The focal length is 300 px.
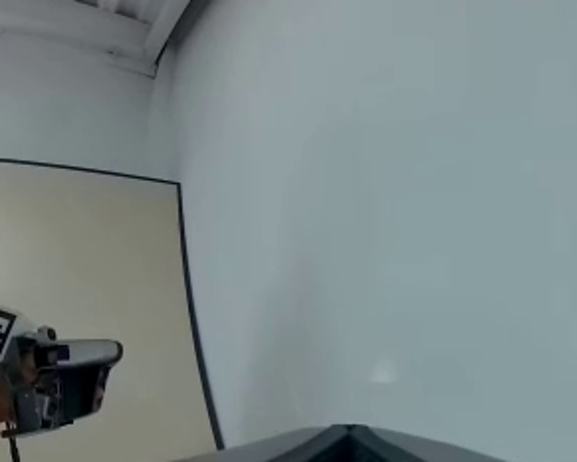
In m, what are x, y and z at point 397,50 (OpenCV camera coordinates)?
(0.177, -0.324, 0.478)

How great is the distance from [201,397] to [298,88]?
2.968 ft

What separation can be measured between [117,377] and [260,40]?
1.06m

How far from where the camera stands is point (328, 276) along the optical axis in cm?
53.8

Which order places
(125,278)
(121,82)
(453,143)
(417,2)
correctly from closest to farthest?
(453,143) → (417,2) → (125,278) → (121,82)

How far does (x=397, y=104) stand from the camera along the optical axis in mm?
464

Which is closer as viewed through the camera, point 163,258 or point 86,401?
point 86,401

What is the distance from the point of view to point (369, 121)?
0.51 meters

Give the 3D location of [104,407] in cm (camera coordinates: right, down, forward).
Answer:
(-52.9, 45.6, 70.2)

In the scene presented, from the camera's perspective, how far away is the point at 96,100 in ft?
4.91

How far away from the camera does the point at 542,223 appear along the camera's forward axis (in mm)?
275

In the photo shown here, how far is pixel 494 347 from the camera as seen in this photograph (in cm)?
29.6

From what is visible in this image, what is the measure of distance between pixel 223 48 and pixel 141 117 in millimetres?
756

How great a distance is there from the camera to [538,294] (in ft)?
0.88

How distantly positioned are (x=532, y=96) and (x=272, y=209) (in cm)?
54.0

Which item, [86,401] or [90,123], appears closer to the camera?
[86,401]

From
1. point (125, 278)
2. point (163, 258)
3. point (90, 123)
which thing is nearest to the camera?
point (125, 278)

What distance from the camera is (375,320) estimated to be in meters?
0.45

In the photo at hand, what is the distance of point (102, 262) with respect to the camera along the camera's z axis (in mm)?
909

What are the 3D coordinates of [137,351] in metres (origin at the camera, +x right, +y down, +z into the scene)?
(-0.460, 0.341, 0.831)

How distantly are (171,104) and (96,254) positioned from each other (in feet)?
2.97

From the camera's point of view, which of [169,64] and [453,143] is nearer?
[453,143]

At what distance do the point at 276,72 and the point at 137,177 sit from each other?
68.0cm
